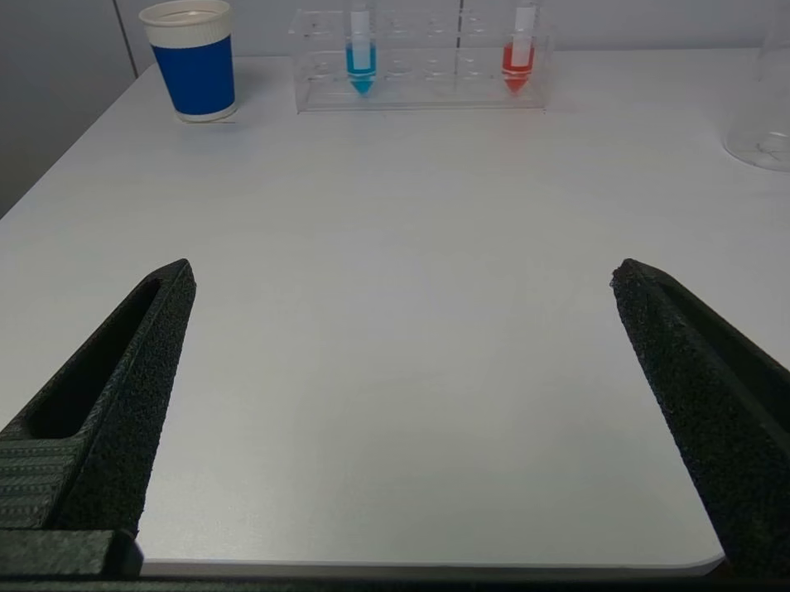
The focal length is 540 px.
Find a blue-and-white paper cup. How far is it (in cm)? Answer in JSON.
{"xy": [189, 23], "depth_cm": 44.3}
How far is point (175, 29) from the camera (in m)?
0.45
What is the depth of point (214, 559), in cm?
20.4
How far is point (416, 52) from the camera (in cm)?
53.3
